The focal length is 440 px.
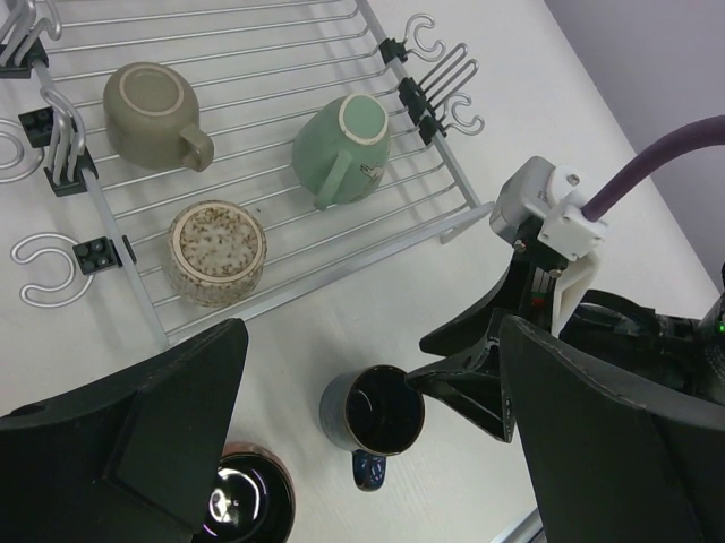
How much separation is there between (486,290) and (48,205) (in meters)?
0.410

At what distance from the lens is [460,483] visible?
15.96 inches

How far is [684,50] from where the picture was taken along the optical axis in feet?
2.027

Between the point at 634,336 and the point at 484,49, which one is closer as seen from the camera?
the point at 634,336

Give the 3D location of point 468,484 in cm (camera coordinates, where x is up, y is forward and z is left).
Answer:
(-19.7, 40.8, -9.3)

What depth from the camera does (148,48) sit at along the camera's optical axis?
41.2 centimetres

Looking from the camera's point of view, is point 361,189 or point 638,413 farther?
point 361,189

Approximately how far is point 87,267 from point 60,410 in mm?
231

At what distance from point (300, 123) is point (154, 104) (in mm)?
178

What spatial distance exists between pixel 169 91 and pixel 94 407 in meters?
0.286

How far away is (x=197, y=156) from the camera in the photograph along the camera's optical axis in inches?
12.71

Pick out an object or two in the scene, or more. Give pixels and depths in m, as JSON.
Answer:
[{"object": "tan mug", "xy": [147, 108], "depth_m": 0.295}, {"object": "speckled beige mug", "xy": [218, 251], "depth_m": 0.299}, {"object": "mint-green mug", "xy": [346, 141], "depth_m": 0.343}]

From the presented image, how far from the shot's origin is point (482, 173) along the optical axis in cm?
53.1

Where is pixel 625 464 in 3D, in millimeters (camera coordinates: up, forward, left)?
(-33, 75, -44)

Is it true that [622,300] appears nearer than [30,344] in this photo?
Yes

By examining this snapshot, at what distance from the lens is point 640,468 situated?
0.071 metres

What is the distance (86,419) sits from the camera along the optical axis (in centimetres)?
7.0

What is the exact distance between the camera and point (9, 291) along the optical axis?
31.6 centimetres
